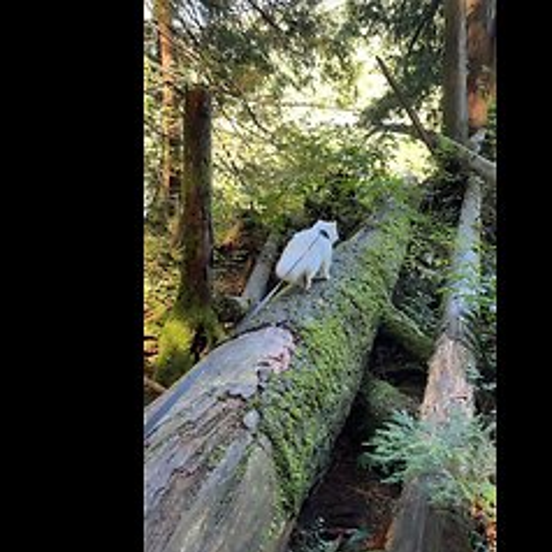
Find the depth of the white cat. Round it. Answer: 16ft.
distance from camera to the leafy shrub located at <439, 458>? Round it. Answer: About 12ft from the camera.
